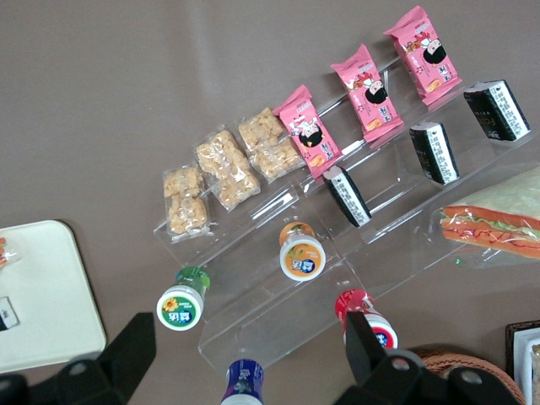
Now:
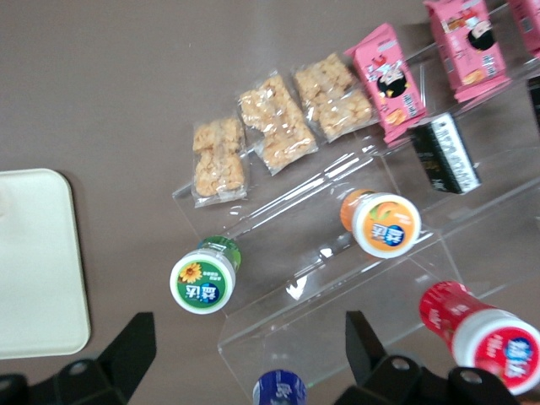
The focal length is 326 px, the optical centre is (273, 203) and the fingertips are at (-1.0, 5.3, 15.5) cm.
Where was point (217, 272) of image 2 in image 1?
[188, 302]
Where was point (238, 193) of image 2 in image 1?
[203, 229]
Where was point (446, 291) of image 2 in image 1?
[349, 298]
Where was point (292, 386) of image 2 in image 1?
[251, 370]
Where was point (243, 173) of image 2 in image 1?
[205, 212]
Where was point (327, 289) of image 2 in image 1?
[270, 301]
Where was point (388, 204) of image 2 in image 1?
[300, 246]
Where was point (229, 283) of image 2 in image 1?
[197, 307]
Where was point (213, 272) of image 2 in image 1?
[186, 303]
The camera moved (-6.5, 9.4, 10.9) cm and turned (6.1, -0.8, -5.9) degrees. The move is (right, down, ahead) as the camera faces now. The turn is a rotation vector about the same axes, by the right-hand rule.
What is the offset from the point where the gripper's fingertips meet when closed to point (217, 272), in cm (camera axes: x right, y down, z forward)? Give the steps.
Same point in image 1: (188, 302)
Lens distortion: small
With the camera's turn undone = (188, 302) rotated by (-6.1, 0.8, 5.9) degrees = (178, 331)
Disparity in y = 331 - 272 = 59 px
Pixels from centre = 331 - 203 = 128 px
Depth = (focal length * move down - pixels from centre * move ahead) / disparity = (326 * 9.4 - 128 * 10.9) / 59 = (3064.4 - 1395.2) / 59 = 1669.2 / 59 = 28.3 cm
Right of the camera = (x - centre x) * depth / focal length = (217 - 273) * 28.3 / 326 = -4.9 cm
Down from the camera = (y - centre y) * depth / focal length = (272 - 203) * 28.3 / 326 = 6.0 cm
From the fingertips = (right, down, depth) - fingertips = (-4.9, 6.0, 28.3) - (-1.0, 5.3, 15.5) = (-3.9, 0.7, 12.8) cm
Would the fingertips close on that exact spot? no
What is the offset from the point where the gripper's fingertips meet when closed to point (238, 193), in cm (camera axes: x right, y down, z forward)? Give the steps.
Same point in image 1: (203, 229)
Lens distortion: small
With the camera's turn undone = (203, 229) rotated by (-6.1, 0.8, 5.9) degrees = (203, 257)
Disparity in y = 257 - 193 = 64 px
Pixels from centre = 257 - 203 = 54 px
Depth = (focal length * move down - pixels from centre * move ahead) / disparity = (326 * 9.4 - 54 * 10.9) / 64 = (3064.4 - 588.6) / 64 = 2475.8 / 64 = 38.7 cm
Right of the camera = (x - centre x) * depth / focal length = (238 - 273) * 38.7 / 326 = -4.2 cm
Down from the camera = (y - centre y) * depth / focal length = (193 - 203) * 38.7 / 326 = -1.2 cm
From the fingertips = (right, down, depth) - fingertips = (-4.2, -1.2, 38.7) - (-1.0, 5.3, 15.5) = (-3.2, -6.5, 23.2) cm
Would the fingertips close on that exact spot? no
